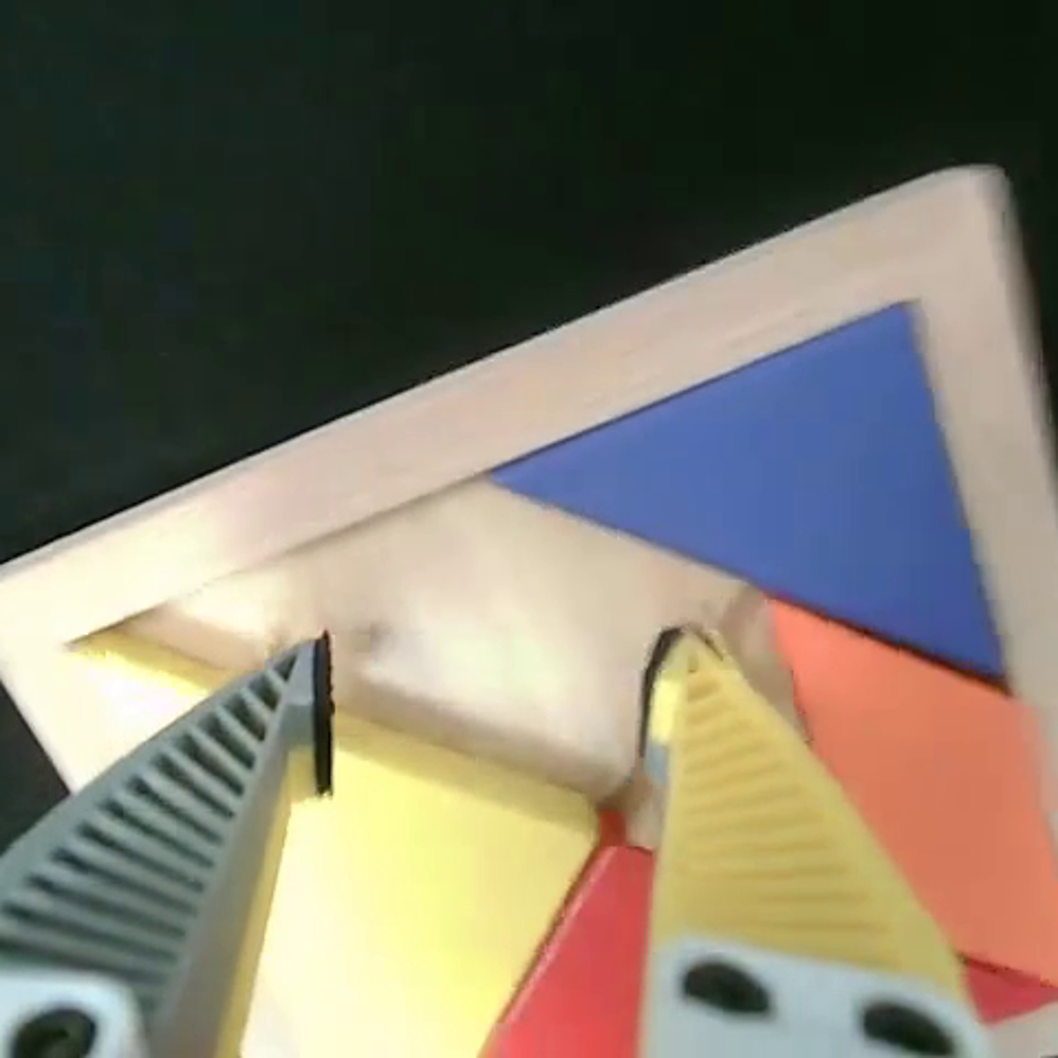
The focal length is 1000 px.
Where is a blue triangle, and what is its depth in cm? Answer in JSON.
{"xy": [803, 474], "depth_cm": 12.4}
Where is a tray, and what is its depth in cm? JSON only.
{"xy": [472, 408], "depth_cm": 12.2}
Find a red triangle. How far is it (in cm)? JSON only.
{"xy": [574, 992], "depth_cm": 14.5}
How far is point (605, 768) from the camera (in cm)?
14.1
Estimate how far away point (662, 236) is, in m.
0.12
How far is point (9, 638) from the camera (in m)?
0.13
